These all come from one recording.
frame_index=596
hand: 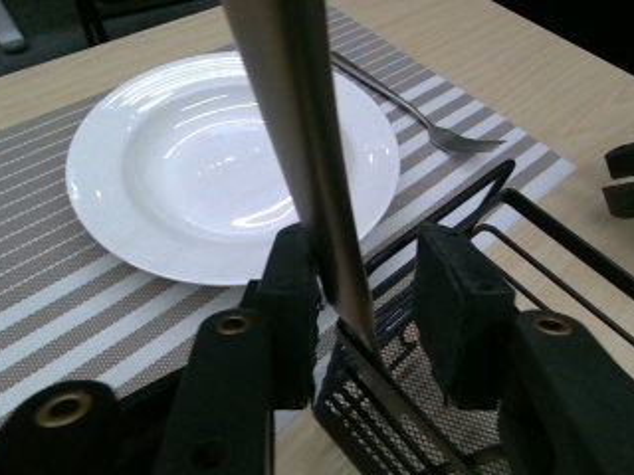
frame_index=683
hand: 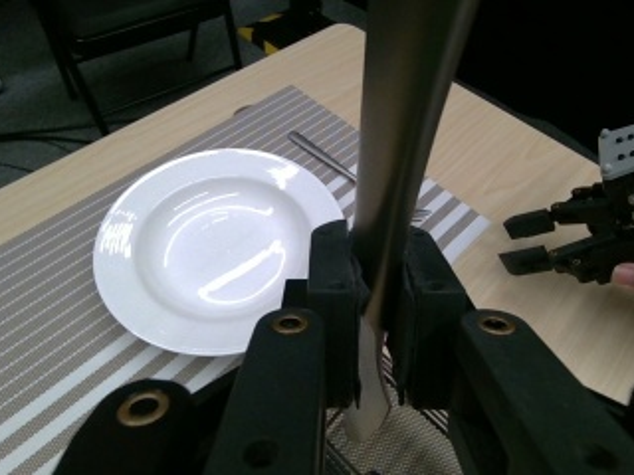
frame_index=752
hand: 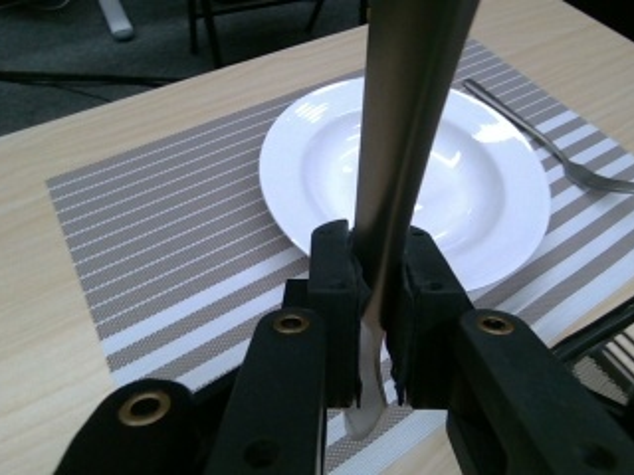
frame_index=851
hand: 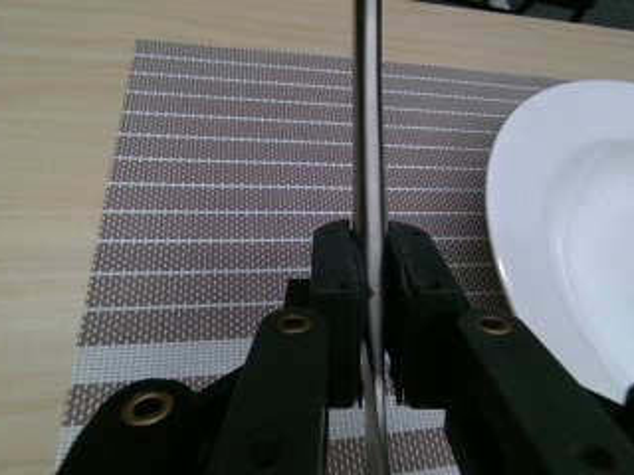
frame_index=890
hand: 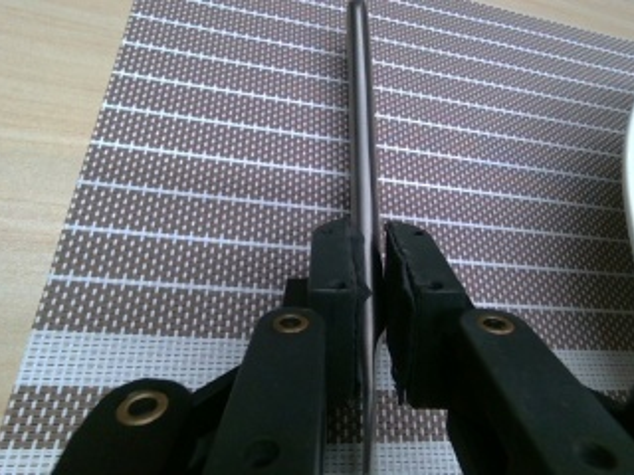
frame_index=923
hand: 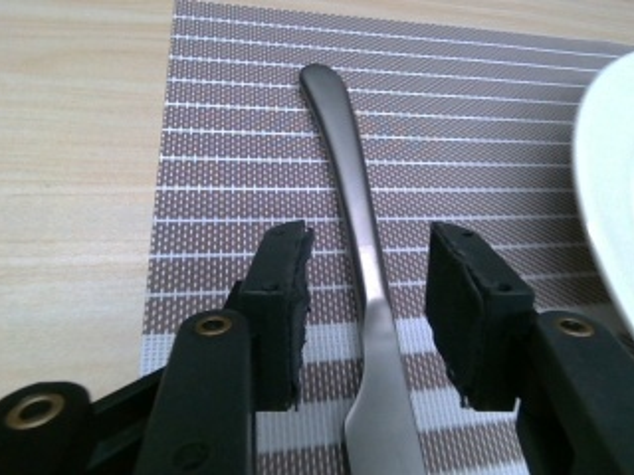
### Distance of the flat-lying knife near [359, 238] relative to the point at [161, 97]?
about 9.2 centimetres

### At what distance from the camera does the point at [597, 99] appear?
about 15.3 centimetres

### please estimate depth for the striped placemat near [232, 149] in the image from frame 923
about 15.7 centimetres

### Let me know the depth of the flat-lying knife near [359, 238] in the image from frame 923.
about 14.5 centimetres

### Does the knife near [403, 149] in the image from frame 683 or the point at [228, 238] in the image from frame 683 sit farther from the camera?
the point at [228, 238] in the image from frame 683

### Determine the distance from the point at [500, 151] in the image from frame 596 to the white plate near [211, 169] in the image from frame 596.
about 22.9 centimetres

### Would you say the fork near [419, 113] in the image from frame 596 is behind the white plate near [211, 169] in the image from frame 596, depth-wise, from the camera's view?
yes

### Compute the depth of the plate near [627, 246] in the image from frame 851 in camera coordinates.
about 18.1 centimetres

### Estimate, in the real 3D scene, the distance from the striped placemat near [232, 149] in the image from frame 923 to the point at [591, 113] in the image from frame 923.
about 12.9 centimetres

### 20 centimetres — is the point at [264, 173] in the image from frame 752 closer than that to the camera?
no

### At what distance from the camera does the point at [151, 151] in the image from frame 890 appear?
about 11.6 centimetres

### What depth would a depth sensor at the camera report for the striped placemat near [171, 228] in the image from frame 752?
about 31.3 centimetres

